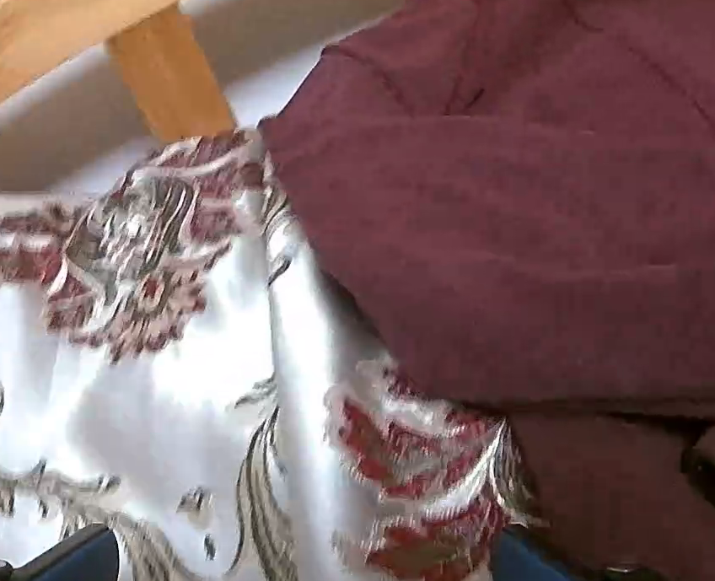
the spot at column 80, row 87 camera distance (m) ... 0.32
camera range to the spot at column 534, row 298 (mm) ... 182
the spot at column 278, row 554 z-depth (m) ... 0.18
